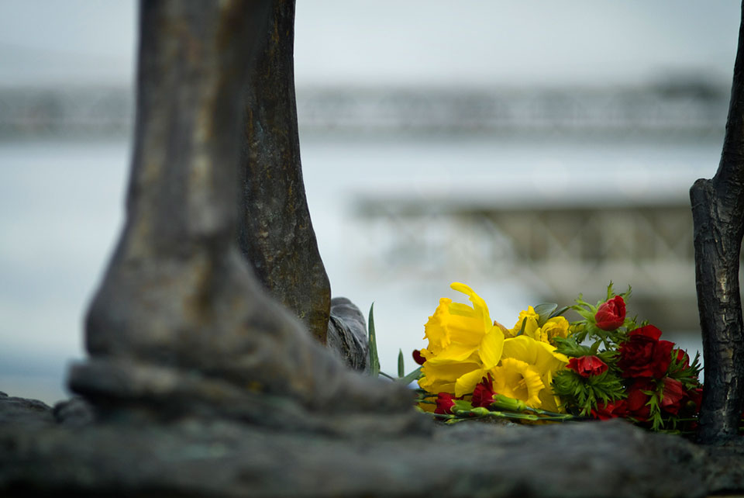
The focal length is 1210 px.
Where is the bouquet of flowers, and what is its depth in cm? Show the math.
Pixel: (555, 366)
Edges: (399, 359), (697, 378)
Apparent size = sqrt((697 - 399)^2 + (378 - 359)^2) = 299 px
Physical size ≈ 26.6 cm
Distance = focal length * physical size / apparent size = 1210 * 26.6 / 299 = 107.6 cm
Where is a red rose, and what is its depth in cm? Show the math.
Pixel: (645, 354)
Edges: (620, 368), (668, 340)
Apparent size = sqrt((668 - 620)^2 + (368 - 340)^2) = 56 px
Physical size ≈ 4.9 cm
Distance = focal length * physical size / apparent size = 1210 * 4.9 / 56 = 105.9 cm
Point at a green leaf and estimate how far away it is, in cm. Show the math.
Pixel: (373, 346)
Edges: (372, 303), (375, 377)
Apparent size = sqrt((375 - 372)^2 + (377 - 303)^2) = 74 px
Physical size ≈ 7.2 cm
Distance = focal length * physical size / apparent size = 1210 * 7.2 / 74 = 117.7 cm
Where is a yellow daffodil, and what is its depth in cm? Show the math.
Pixel: (459, 344)
Edges: (444, 391), (476, 294)
Apparent size = sqrt((476 - 444)^2 + (391 - 294)^2) = 102 px
Physical size ≈ 9.1 cm
Distance = focal length * physical size / apparent size = 1210 * 9.1 / 102 = 108.0 cm
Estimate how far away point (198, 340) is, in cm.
76.3
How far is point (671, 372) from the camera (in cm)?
109.7
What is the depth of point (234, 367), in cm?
76.9
